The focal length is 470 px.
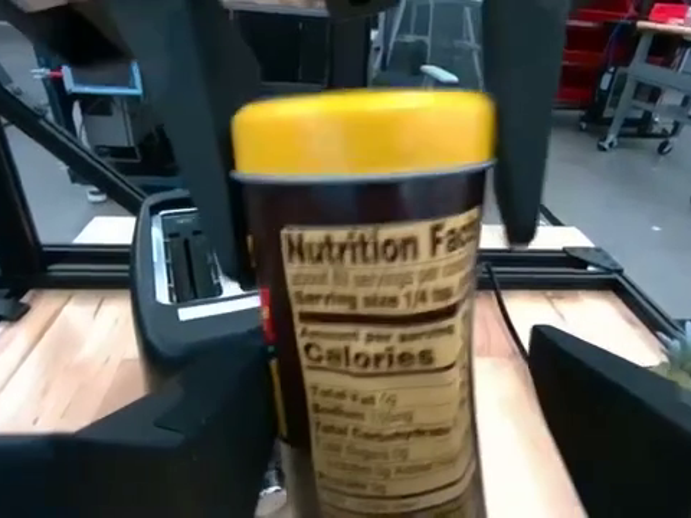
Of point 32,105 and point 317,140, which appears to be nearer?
point 317,140

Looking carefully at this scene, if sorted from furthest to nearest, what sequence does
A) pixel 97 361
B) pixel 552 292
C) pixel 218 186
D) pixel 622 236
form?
pixel 622 236
pixel 552 292
pixel 97 361
pixel 218 186

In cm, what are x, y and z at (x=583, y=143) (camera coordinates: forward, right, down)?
(390.2, 205.2, -99.8)

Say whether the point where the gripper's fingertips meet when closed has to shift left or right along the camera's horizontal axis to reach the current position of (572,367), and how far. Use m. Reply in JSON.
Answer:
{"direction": "right", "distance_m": 0.027}

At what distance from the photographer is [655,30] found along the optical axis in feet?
10.63

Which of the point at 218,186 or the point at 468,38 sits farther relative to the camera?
the point at 468,38

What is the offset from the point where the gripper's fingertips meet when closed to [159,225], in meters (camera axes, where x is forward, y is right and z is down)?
(0.268, -0.163, -0.046)

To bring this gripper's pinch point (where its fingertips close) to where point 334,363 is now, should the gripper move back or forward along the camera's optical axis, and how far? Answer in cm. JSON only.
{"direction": "back", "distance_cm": 2.9}

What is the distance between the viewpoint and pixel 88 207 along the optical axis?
232.1 cm

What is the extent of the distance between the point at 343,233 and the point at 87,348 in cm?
48.2

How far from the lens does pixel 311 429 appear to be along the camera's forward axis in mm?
85

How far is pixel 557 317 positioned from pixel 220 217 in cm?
54.1

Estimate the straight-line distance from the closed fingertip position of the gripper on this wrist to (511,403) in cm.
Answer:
36.8

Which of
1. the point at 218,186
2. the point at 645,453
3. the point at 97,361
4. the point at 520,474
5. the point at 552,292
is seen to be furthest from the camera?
the point at 552,292

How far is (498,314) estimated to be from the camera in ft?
1.79

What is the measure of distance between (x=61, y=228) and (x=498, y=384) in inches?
87.91

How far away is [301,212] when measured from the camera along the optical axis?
0.246 ft

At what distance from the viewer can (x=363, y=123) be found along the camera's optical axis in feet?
0.23

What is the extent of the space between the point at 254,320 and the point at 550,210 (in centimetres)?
267.2

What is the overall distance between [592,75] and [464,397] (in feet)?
15.74

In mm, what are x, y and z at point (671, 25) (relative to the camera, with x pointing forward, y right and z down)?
(3136, 2286, -1641)

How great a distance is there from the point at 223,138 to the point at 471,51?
10.100ft

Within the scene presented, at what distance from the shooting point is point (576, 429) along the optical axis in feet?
0.28

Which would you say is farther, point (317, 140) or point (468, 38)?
point (468, 38)

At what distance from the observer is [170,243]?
354 mm

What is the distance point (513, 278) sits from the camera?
59.2 centimetres

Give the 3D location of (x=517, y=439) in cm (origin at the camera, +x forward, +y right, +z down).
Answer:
(39.3, 14.9, 15.6)
